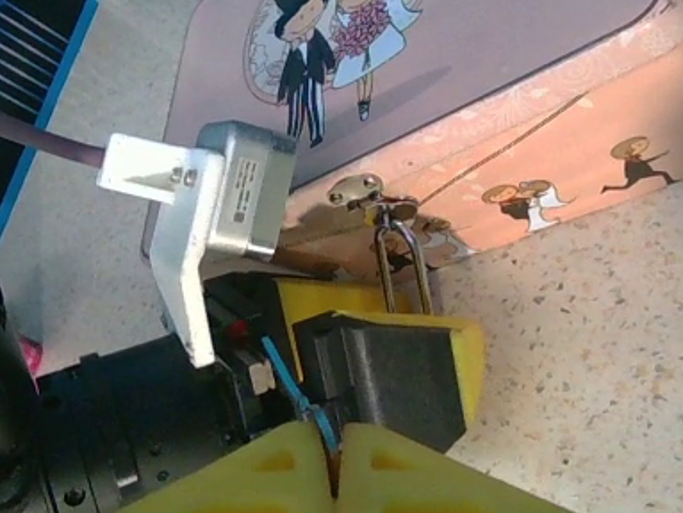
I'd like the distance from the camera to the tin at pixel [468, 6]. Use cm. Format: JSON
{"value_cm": 23.6}
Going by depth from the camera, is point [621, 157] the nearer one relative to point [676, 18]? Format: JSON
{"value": false}
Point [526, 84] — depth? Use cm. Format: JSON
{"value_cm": 20.6}
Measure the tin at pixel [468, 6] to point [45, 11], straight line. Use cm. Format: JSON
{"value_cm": 78.4}
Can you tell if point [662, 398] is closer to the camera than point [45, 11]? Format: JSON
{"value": true}
